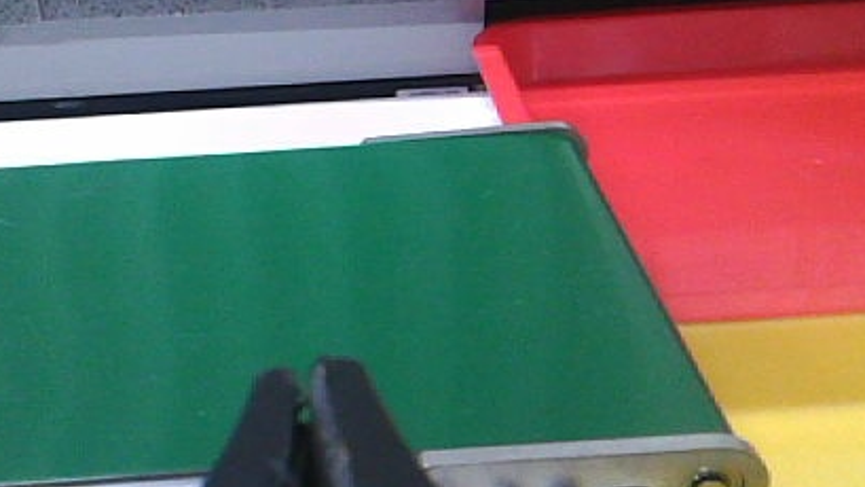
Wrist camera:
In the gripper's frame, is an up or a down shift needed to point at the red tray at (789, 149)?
Down.
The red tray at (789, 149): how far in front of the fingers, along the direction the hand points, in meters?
0.356 meters.
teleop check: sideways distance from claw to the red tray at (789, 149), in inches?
Right by 8.6 inches.
